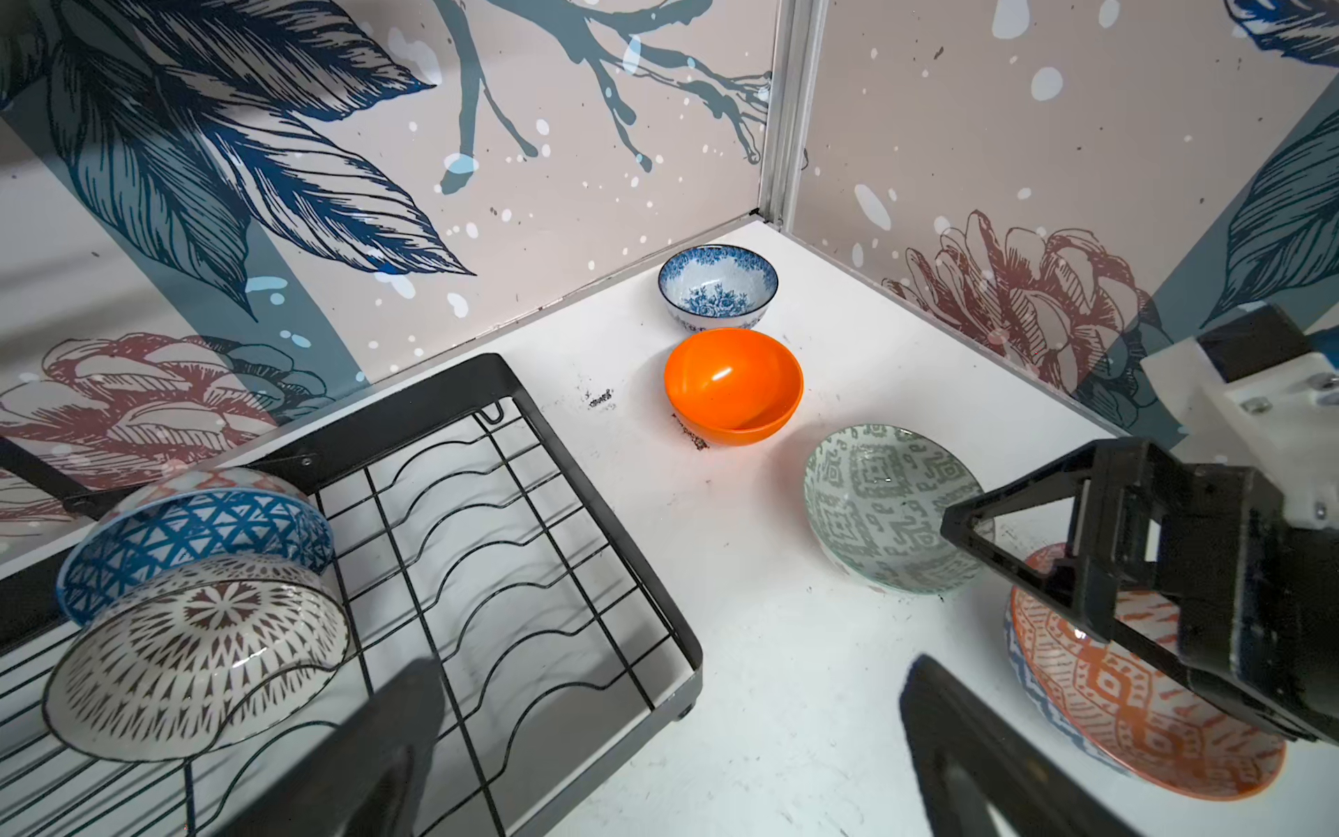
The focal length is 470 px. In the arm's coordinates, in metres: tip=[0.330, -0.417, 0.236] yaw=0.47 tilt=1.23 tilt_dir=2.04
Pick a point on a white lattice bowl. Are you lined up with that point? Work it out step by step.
White lattice bowl: pixel (216, 649)
Spot straight below the gripper: (672, 808)
Offset right in the image ~ -0.271 m
Offset up in the image ~ 0.068 m
Image right, in the arm's axes = (cos(yaw), sin(yaw)) = (cos(0.47), sin(0.47)) = (0.892, 0.453)
Image up, in the arm's axes = (-sin(yaw), cos(yaw)) = (-0.453, 0.892)
Move = offset right * image right + offset up * image up = -0.271 * (0.892, 0.453) + 0.068 * (-0.453, 0.892) = (-0.273, -0.062) m
Goal = tip + move = (0.330, -0.417) + (-0.273, -0.062) = (0.057, -0.479) m
Length of the move = sqrt((-0.273)**2 + (-0.062)**2) = 0.280 m
Lined up (within 0.02 m)? 0.280 >= 0.02, so no
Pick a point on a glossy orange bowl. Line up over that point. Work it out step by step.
Glossy orange bowl: pixel (732, 373)
Spot straight below the gripper: (672, 808)
Offset right in the image ~ 0.058 m
Offset up in the image ~ 0.280 m
Image right, in the arm's axes = (cos(yaw), sin(yaw)) = (cos(0.47), sin(0.47)) = (0.892, 0.453)
Image up, in the arm's axes = (-sin(yaw), cos(yaw)) = (-0.453, 0.892)
Move = offset right * image right + offset up * image up = 0.058 * (0.892, 0.453) + 0.280 * (-0.453, 0.892) = (-0.075, 0.276) m
Goal = tip + move = (0.330, -0.417) + (-0.075, 0.276) = (0.255, -0.141) m
Length of the move = sqrt((-0.075)**2 + 0.276**2) = 0.286 m
Lined up already (within 0.02 m)? 0.286 >= 0.02, so no
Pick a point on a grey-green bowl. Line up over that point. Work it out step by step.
Grey-green bowl: pixel (886, 480)
Spot straight below the gripper: (672, 808)
Offset right in the image ~ 0.167 m
Offset up in the image ~ 0.181 m
Image right, in the arm's axes = (cos(yaw), sin(yaw)) = (cos(0.47), sin(0.47)) = (0.892, 0.453)
Image up, in the arm's axes = (-sin(yaw), cos(yaw)) = (-0.453, 0.892)
Move = offset right * image right + offset up * image up = 0.167 * (0.892, 0.453) + 0.181 * (-0.453, 0.892) = (0.067, 0.237) m
Goal = tip + move = (0.330, -0.417) + (0.067, 0.237) = (0.397, -0.180) m
Length of the move = sqrt(0.067**2 + 0.237**2) = 0.246 m
Lined up already (within 0.02 m)? 0.246 >= 0.02, so no
